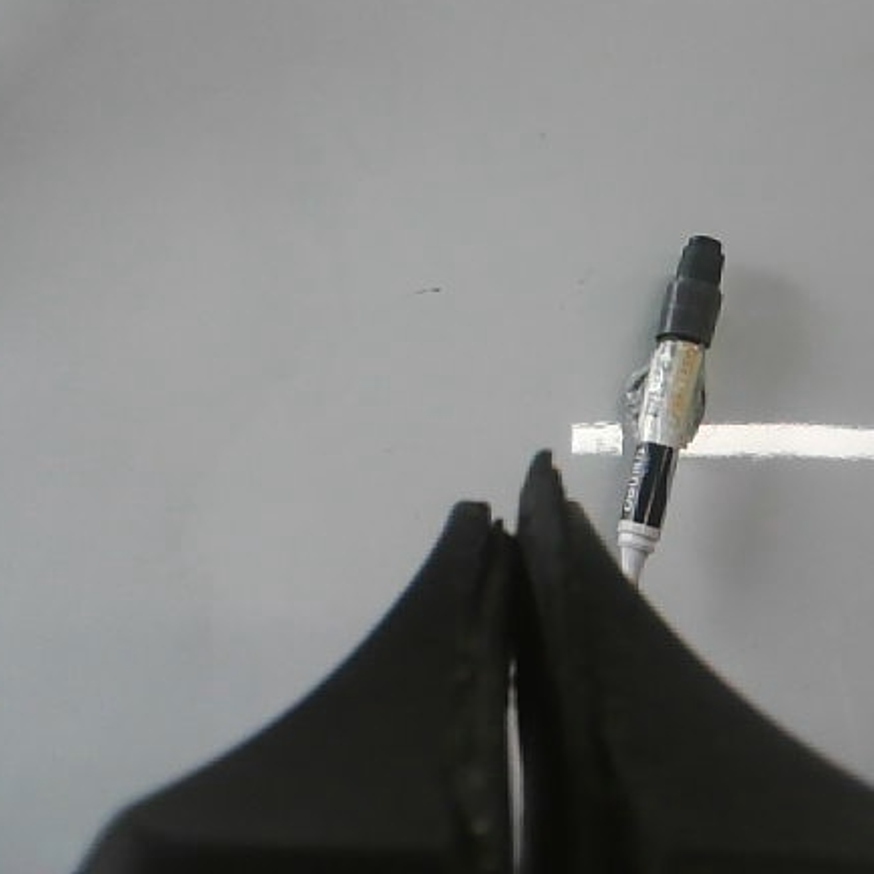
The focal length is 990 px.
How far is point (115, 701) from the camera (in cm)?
35.0
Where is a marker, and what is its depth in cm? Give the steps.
Position in the image: (691, 305)
Opposite edges: (641, 404), (698, 415)
Span in pixels = √((698 - 641)² + (415 - 404)²) = 58 px
Physical span ≈ 2.1 cm
Distance = focal length · physical span / span in pixels = 990 · 2.1 / 58 = 35.8 cm
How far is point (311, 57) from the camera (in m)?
0.393
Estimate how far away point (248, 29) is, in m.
0.395
